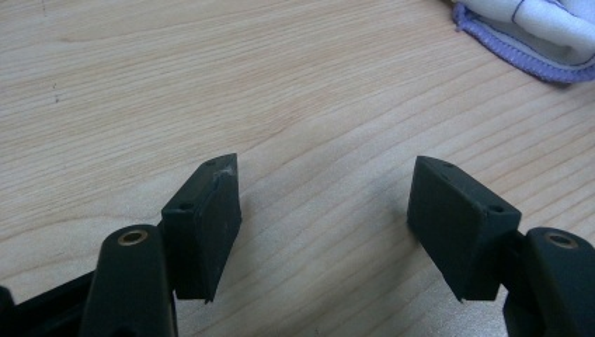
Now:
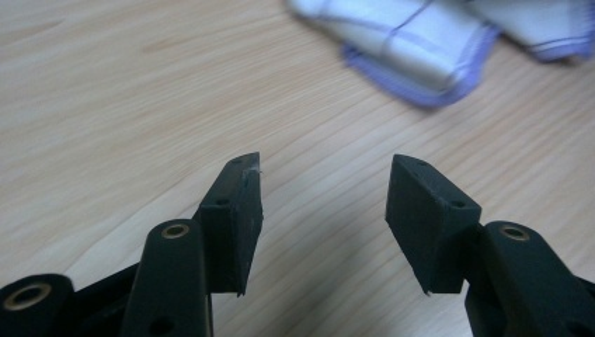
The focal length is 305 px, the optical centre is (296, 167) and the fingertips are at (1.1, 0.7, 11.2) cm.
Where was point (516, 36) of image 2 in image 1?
out of view
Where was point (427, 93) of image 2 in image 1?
[557, 67]
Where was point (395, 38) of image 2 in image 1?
[532, 0]
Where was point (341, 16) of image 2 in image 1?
out of view
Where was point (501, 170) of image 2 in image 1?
out of view
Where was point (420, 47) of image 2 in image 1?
[563, 10]
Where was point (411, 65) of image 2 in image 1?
[549, 32]
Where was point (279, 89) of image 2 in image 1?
[386, 46]
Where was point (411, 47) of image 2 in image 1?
[552, 10]
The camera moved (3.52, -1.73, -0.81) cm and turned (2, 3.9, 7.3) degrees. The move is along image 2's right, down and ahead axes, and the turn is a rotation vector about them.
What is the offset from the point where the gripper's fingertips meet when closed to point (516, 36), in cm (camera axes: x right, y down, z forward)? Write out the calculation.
Match in image 1: out of view, so can't triangulate
Depth by eye ≈ 17.9 cm
Right of the camera ≈ 13.1 cm
Down from the camera ≈ -7.8 cm
From the fingertips = (right, down, depth) − fingertips = (13.1, -7.8, 17.9) − (1.1, 0.7, 11.2) = (12.0, -8.5, 6.7) cm
Would closing now pinch that exact spot? no
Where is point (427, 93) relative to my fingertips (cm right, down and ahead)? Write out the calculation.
Match in image 1: (557, 67)
Lens distortion: small
With the camera's turn undone = (557, 67) rotated by (-2, -3.9, -7.3) degrees = (507, 55)
Shift in x = 507 − 427 = 80 px
Pixels from centre = 507 − 296 = 211 px
Depth = (focal length × move right − pixels from centre × move ahead) / shift = (305 × 3.52 − 211 × (-0.81)) / 80 = (1073.6 − (-170.91)) / 80 = 1244.51 / 80 = 15.6 cm
Right of the camera = (x − centre x) × depth / focal length = (427 − 296) × 15.6 / 305 = 6.7 cm
Down from the camera = (y − centre y) × depth / focal length = (93 − 167) × 15.6 / 305 = -3.8 cm
From the fingertips = (right, down, depth) − fingertips = (6.7, -3.8, 15.6) − (1.1, 0.7, 11.2) = (5.6, -4.5, 4.4) cm
Would closing now pinch that exact spot? no
